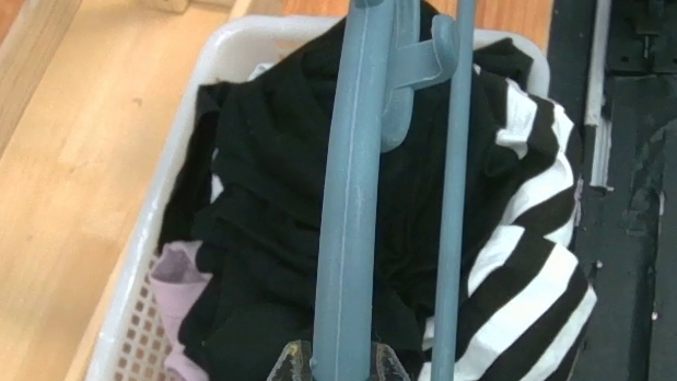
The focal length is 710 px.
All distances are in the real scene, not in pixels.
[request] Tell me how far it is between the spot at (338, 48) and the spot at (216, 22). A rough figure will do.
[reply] 30 cm
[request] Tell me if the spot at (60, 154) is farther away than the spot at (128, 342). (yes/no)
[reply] yes
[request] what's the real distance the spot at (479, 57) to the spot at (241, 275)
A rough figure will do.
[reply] 22 cm
